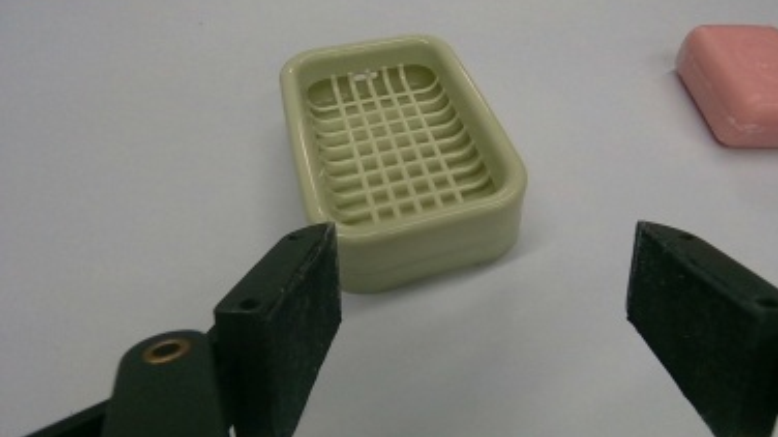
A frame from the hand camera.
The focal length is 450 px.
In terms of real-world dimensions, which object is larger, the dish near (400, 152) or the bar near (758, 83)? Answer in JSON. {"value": "dish"}
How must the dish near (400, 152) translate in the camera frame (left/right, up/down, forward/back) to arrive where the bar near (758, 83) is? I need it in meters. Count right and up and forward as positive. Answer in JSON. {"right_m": 0.173, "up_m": 0.037, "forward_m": 0.020}
